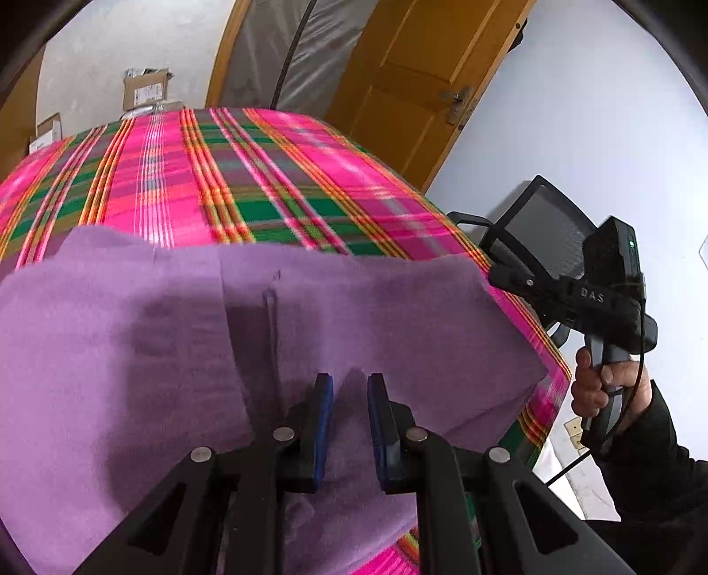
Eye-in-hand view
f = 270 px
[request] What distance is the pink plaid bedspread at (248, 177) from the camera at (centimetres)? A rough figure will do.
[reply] Around 26 cm.
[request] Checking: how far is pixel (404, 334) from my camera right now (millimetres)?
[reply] Pixel (404, 334) sits about 167 mm away.
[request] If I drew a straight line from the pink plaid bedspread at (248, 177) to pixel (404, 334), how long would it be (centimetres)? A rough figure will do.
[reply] About 23 cm apart.
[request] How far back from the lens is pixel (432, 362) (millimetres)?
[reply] The depth is 164 mm.
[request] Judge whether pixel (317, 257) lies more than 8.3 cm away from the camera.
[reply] yes
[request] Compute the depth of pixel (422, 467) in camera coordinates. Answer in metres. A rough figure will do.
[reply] It's roughly 0.06 m from the lens.
